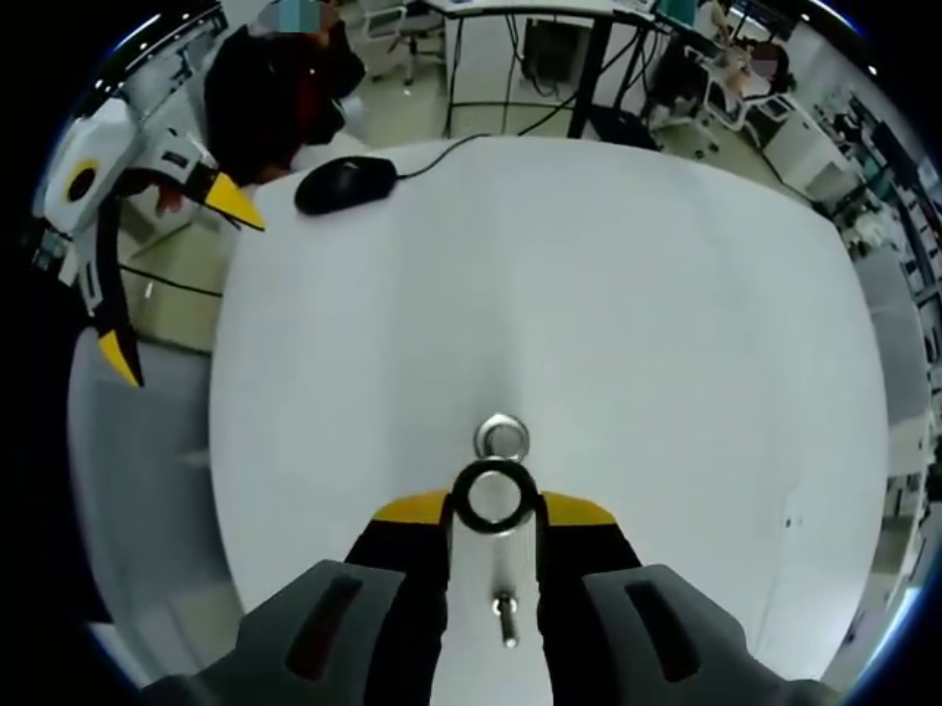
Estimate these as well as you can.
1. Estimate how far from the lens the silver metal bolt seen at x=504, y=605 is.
166 millimeters
